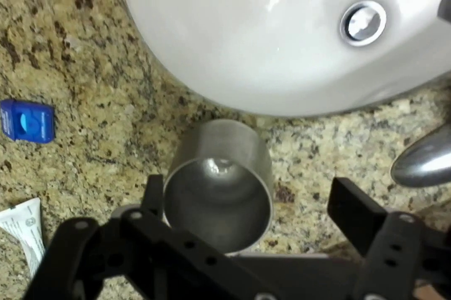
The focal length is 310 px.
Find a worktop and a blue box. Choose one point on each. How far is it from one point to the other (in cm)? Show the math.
Worktop: pixel (99, 142), depth: about 33.3 cm
Blue box: pixel (27, 121), depth: about 31.9 cm
Offset in the image plane: about 7.4 cm
Depth offset = 33.3 - 31.9 = 1.4 cm
Distance = sqrt(offset in the image plane^2 + depth offset^2) = sqrt(7.4^2 + 1.4^2) = 7.5 cm
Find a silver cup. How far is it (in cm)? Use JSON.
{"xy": [219, 183], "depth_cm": 30.4}
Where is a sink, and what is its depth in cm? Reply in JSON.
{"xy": [267, 62], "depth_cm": 28.4}
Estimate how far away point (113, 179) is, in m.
0.347
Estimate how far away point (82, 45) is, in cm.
29.9
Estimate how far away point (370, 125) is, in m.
0.283
